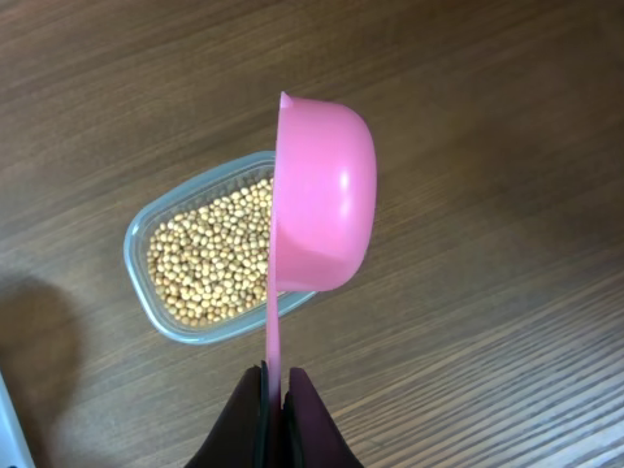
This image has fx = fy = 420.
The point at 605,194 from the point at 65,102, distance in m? 0.525
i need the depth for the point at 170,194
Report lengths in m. 0.319
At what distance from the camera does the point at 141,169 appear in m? 0.393
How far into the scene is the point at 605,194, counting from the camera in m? 0.409
